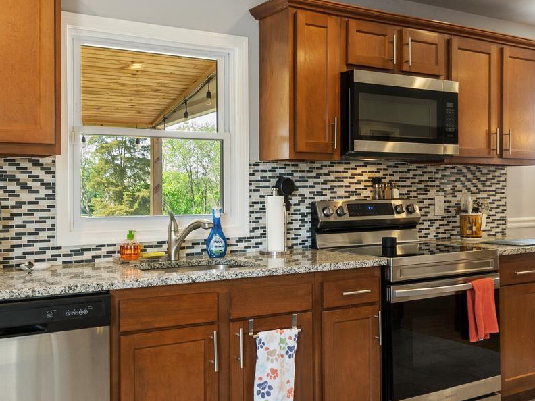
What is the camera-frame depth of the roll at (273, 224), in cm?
296.9
